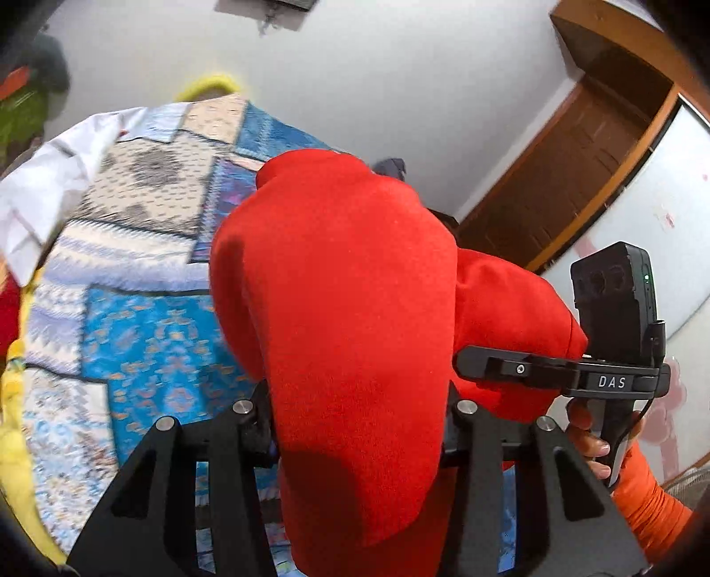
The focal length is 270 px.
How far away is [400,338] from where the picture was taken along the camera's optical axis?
7.2 cm

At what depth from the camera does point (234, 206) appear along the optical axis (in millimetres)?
444

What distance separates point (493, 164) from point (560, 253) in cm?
120.9

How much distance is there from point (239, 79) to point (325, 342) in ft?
4.59

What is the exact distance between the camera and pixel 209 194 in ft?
1.36

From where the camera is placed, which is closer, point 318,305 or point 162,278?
point 318,305

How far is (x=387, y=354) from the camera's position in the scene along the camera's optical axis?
71 mm

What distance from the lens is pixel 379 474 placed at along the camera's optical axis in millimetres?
62

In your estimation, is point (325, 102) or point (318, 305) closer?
point (318, 305)

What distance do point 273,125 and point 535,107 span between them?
2.17 metres

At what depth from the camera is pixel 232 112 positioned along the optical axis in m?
0.48

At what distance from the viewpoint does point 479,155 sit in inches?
71.60

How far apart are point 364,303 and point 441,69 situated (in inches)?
67.64

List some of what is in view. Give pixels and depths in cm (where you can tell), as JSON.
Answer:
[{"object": "yellow cloth", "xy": [13, 426]}, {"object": "bright red fleece garment", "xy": [346, 284], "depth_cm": 7.4}, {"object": "plain white wall", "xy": [377, 80], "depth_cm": 114.6}, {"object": "crumpled white cloth", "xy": [40, 195]}]

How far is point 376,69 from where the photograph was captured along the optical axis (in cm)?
108.8

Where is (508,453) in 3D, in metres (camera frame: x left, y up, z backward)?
(-0.046, -0.050, -0.061)

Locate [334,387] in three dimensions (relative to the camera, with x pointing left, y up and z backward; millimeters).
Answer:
(6, -27, -68)

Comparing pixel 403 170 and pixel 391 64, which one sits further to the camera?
pixel 403 170
